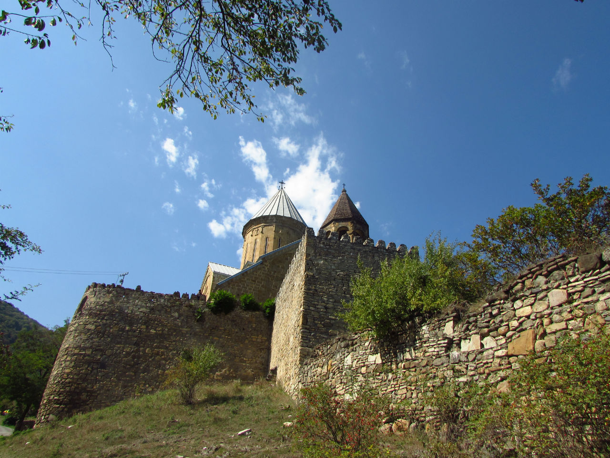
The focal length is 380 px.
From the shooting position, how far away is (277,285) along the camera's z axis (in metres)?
18.8

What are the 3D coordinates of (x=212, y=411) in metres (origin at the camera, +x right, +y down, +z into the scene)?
(-2.36, 4.65, 9.62)

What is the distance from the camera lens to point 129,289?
15297mm

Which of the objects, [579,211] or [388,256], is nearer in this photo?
[579,211]

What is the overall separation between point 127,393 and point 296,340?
684cm

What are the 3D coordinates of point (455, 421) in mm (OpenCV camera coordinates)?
(2085, 2659, 5219)

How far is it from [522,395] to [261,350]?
12018mm

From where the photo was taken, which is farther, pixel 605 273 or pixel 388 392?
pixel 388 392

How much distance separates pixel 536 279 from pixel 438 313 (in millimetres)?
1918

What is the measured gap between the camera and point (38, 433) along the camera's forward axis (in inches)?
435

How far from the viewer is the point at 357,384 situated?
24.9 ft

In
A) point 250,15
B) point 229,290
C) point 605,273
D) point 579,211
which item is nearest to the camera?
point 605,273

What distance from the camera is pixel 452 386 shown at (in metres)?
5.53

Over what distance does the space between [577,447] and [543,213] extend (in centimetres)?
917

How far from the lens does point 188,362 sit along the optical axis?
1202 centimetres

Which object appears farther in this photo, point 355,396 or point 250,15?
point 355,396

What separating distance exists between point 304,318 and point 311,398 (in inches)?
196

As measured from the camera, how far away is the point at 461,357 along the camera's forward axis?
5.70 metres

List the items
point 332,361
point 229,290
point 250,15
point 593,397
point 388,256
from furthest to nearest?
point 229,290 → point 388,256 → point 332,361 → point 250,15 → point 593,397

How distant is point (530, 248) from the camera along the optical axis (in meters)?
11.3

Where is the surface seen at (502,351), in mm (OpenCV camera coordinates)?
(2685, 1666, 5129)

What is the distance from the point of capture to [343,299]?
11.5 metres

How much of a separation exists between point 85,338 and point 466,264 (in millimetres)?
13629
